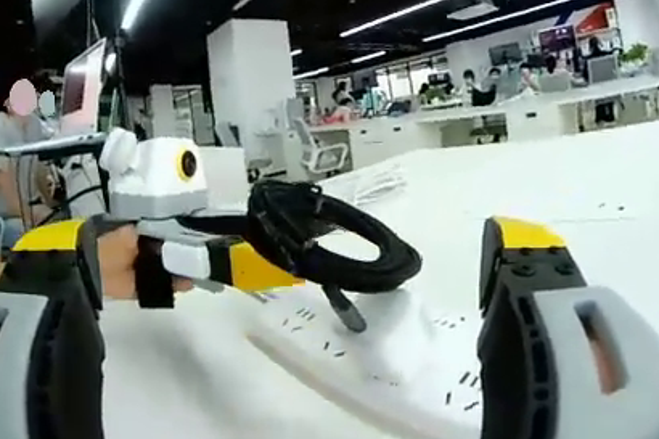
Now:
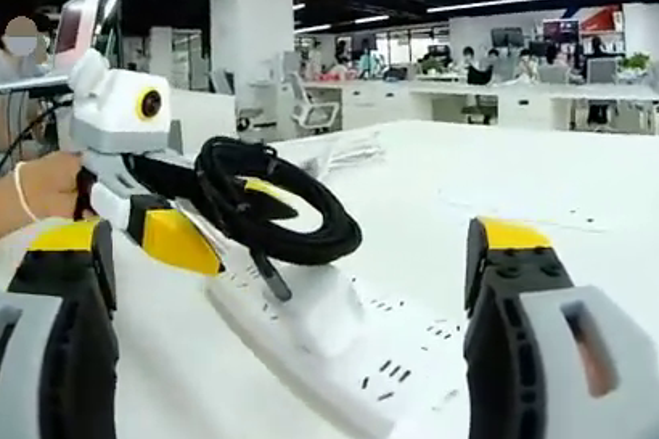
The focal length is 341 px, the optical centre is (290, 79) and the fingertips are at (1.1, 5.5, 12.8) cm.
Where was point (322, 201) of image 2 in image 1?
[375, 232]
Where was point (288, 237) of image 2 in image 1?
[356, 267]
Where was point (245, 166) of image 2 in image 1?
[295, 206]
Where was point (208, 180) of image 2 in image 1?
[269, 221]
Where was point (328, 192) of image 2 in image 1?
[379, 222]
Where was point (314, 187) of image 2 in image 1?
[363, 219]
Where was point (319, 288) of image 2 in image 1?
[391, 314]
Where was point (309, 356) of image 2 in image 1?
[381, 384]
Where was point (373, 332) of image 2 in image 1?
[443, 349]
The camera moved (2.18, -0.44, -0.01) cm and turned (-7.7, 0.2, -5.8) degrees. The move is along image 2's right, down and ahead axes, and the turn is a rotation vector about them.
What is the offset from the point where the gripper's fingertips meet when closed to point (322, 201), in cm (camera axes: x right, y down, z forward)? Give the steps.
In image 1: (375, 232)
Lens distortion: too large to triangulate
Depth ≈ 20.1 cm
Right of the camera ≈ 2.0 cm
Down from the camera ≈ 7.6 cm
From the fingertips = (right, down, depth) - fingertips = (2.0, 7.6, 20.1) - (1.1, 5.5, 12.8) = (0.9, 2.1, 7.3) cm
If I closed now, would that point be between the fingertips? no
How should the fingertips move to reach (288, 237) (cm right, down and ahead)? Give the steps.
In image 1: (356, 267)
Lens distortion: too large to triangulate
Depth ≈ 14.1 cm
Right of the camera ≈ -0.1 cm
Down from the camera ≈ 7.1 cm
From the fingertips = (right, down, depth) - fingertips = (-0.1, 7.1, 14.1) - (1.1, 5.5, 12.8) = (-1.2, 1.6, 1.3) cm
If I closed now, would that point be between the fingertips? maybe
